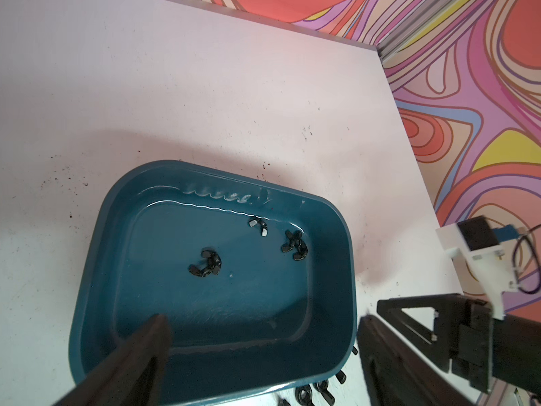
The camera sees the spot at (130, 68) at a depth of 247 mm.
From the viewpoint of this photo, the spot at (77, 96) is 214 mm away.
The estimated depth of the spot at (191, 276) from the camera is 229 mm.
